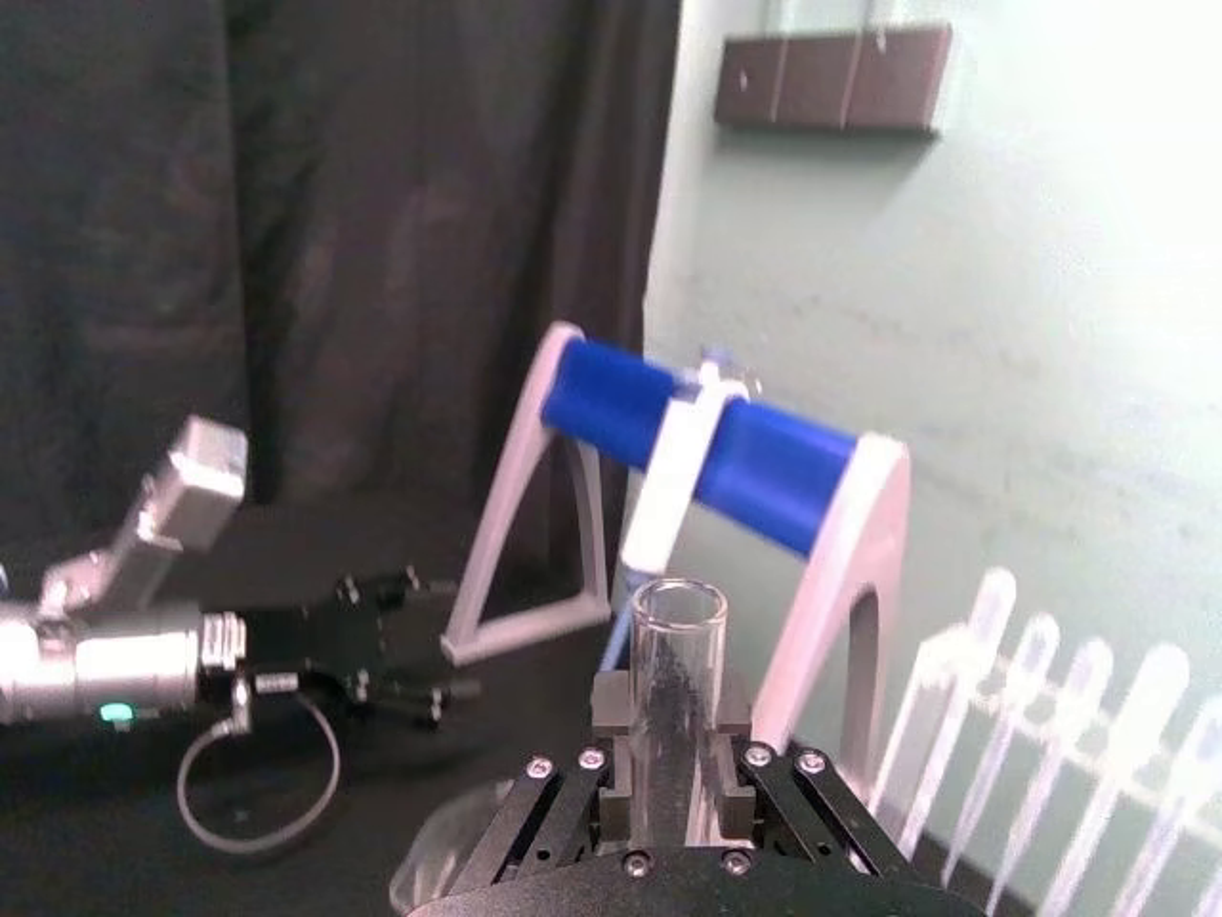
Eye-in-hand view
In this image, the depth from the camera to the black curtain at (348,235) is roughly 77.5 cm.
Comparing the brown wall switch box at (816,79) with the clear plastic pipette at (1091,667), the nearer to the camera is the clear plastic pipette.
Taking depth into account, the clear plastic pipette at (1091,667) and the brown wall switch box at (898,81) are 58.7 cm apart.
